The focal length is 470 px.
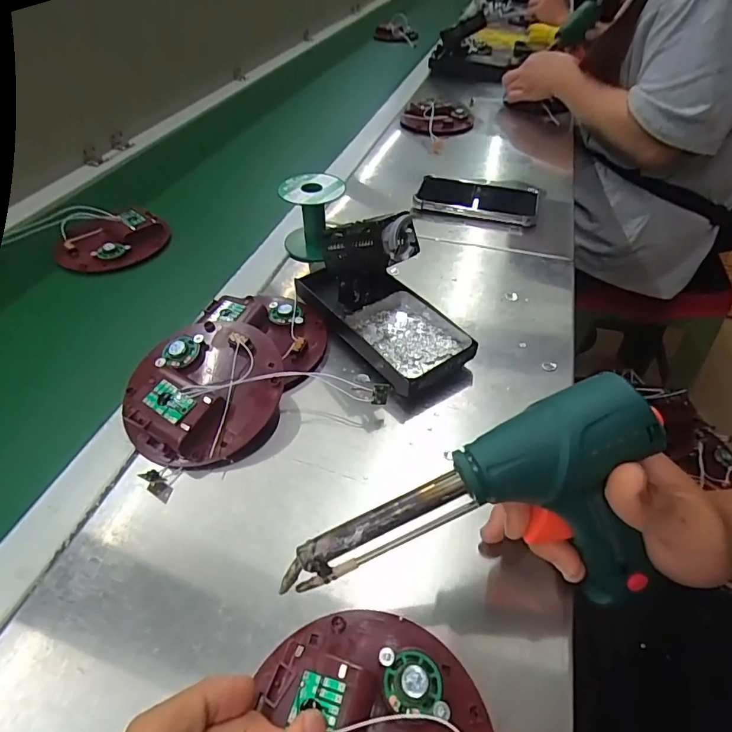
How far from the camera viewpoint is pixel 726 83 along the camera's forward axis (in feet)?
1.961

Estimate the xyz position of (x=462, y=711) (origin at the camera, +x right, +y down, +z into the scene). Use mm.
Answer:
(46, 165, 224)

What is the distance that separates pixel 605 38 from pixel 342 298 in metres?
0.613

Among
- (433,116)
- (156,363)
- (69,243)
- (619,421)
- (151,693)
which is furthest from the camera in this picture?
(433,116)

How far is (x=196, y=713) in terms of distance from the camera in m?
0.180

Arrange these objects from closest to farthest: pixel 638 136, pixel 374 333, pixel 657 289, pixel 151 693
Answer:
pixel 151 693 < pixel 374 333 < pixel 638 136 < pixel 657 289

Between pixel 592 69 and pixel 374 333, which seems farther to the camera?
pixel 592 69

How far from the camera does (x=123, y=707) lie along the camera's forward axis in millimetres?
232

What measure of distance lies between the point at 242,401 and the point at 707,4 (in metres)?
0.735

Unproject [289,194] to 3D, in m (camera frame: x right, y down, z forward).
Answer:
(-0.078, -0.174, 0.477)

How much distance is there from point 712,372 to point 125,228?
1626 mm

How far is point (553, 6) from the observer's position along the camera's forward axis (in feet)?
4.130

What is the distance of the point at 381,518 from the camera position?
21.4cm

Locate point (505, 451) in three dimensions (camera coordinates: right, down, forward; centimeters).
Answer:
(6.2, 3.8, 21.0)

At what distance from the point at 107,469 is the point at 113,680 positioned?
13.4cm

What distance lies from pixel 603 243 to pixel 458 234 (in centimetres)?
42.1

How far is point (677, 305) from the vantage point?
0.908 metres

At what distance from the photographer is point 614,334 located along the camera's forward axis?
4.481 ft

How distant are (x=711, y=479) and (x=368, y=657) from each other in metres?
0.659

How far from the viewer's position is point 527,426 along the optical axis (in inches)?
8.41

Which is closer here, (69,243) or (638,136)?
(69,243)

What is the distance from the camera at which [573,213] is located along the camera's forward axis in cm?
81.9
